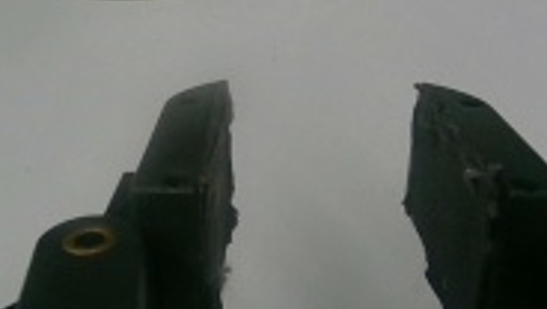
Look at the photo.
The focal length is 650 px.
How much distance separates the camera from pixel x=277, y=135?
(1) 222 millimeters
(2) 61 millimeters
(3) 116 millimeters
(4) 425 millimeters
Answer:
1
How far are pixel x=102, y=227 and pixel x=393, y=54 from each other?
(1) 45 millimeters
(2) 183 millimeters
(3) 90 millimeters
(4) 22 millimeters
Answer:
2
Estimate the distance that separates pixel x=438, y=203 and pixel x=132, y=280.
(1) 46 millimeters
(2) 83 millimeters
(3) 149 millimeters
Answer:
1
